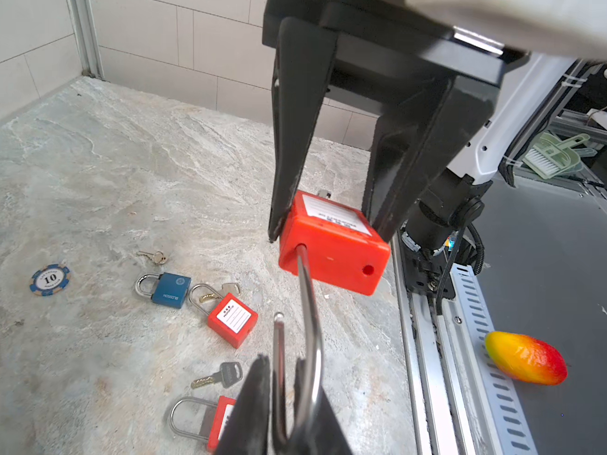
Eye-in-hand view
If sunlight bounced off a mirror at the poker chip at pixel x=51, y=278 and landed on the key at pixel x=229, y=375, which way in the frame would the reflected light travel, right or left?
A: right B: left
A
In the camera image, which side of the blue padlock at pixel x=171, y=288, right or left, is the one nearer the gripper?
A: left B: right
B
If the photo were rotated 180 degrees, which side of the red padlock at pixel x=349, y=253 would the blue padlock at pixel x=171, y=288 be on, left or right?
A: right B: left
A
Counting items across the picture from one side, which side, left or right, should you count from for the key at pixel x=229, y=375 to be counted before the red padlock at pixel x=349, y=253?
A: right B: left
B
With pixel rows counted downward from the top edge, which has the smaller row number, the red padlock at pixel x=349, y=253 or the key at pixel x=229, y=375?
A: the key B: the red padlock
B
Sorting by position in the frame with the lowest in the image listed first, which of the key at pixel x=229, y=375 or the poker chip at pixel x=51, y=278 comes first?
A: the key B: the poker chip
A
